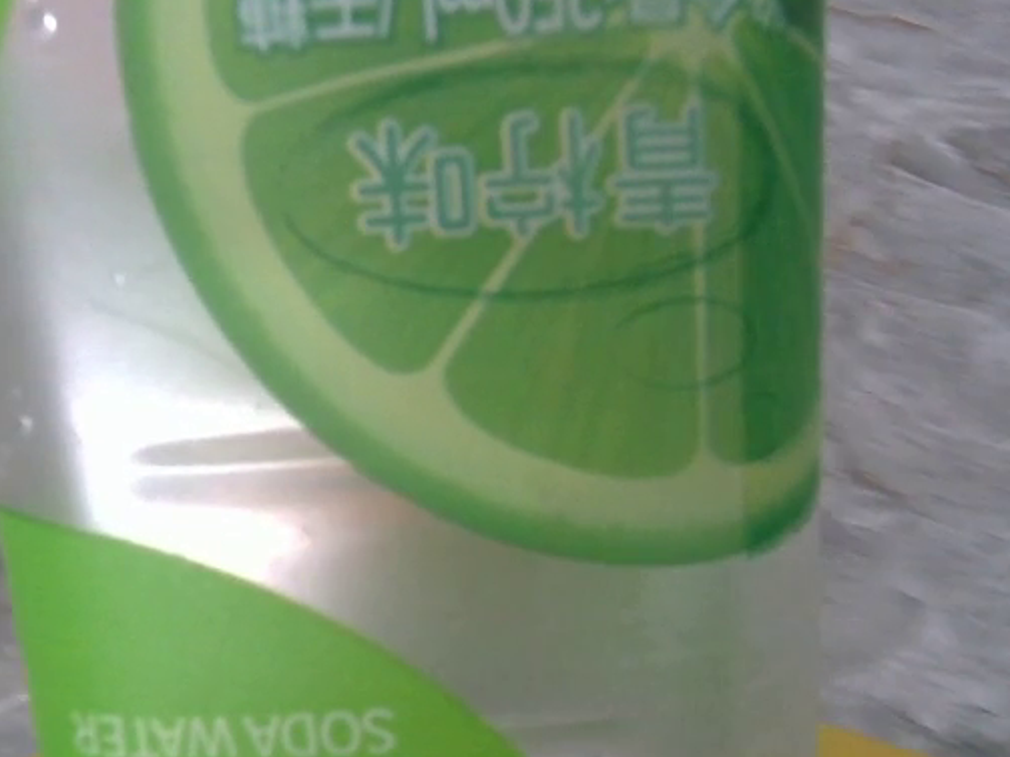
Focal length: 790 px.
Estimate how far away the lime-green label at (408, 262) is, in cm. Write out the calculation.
Real span ≈ 3.8 cm
Edges: (183, 262), (818, 262)
Span in the image = 818 - 183 = 635 px
Distance = focal length * real span / span in the image = 790 * 3.8 / 635 = 4.7 cm
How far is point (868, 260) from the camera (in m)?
0.207
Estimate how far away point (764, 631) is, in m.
0.049
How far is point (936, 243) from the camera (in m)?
0.206
